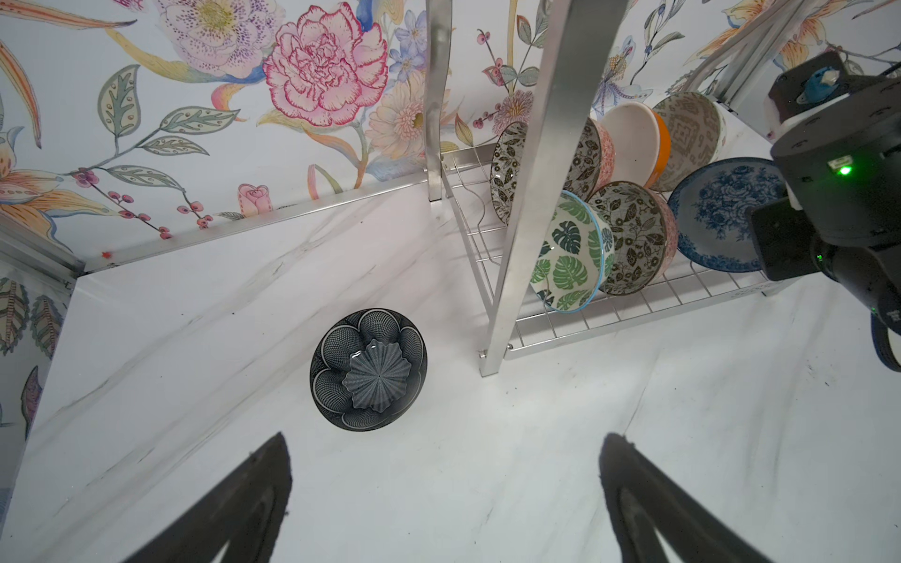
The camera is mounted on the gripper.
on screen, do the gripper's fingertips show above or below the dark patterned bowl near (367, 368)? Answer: below
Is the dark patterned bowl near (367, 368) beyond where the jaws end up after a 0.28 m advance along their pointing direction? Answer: no
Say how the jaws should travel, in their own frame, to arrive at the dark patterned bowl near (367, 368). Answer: left 0.087 m, down 0.156 m, forward 0.205 m
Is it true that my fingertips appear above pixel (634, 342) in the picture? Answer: no
